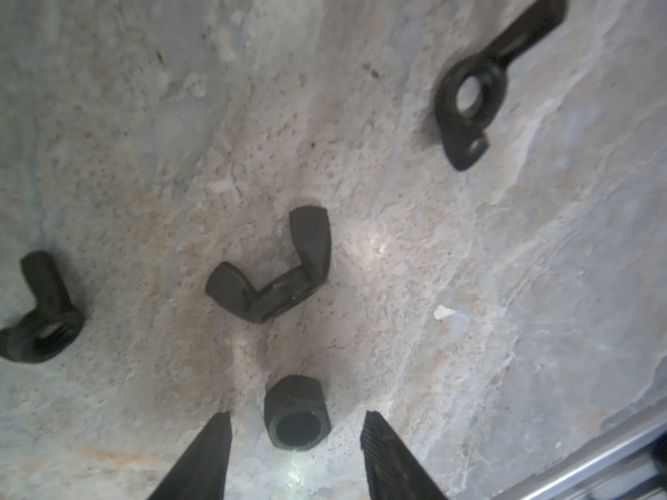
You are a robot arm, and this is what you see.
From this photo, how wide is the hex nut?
Best guess: 2.0 centimeters.
